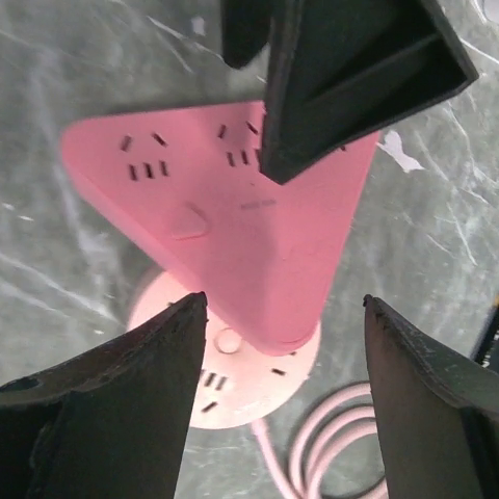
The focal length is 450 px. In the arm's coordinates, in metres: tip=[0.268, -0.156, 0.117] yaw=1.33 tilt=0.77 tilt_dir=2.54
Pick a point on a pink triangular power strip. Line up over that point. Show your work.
Pink triangular power strip: pixel (243, 234)
Going straight down, the gripper lands at: (255, 275)
Error right in the image ≈ -0.003 m
Error up in the image ≈ 0.017 m
Image right, in the arm's axes = (cos(yaw), sin(yaw)) = (cos(1.33), sin(1.33)) = (0.238, 0.971)
Image up, in the arm's axes = (-sin(yaw), cos(yaw)) = (-0.971, 0.238)
Move = error right · image right + error up · image up = -0.003 · (0.238, 0.971) + 0.017 · (-0.971, 0.238) = (-0.017, 0.001) m
Goal = tip + move = (0.268, -0.156) + (-0.017, 0.001) = (0.251, -0.155) m
Length of the move = √((-0.017)² + 0.001²) = 0.017 m
Lined up before moving (within 0.02 m)? 0.017 < 0.02, so yes
